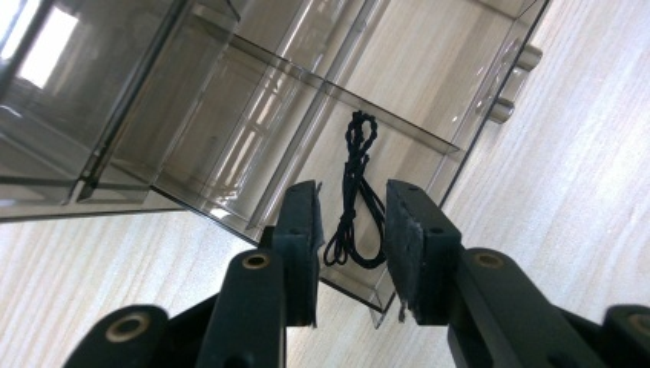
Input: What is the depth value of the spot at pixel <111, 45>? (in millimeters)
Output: 85 millimeters
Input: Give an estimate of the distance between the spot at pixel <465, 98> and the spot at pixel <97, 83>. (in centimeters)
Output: 14.4 centimeters
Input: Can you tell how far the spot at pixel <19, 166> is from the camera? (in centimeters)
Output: 7.8 centimeters
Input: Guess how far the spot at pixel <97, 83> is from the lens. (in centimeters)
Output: 8.7 centimeters
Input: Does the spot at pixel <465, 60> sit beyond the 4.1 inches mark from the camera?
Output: yes
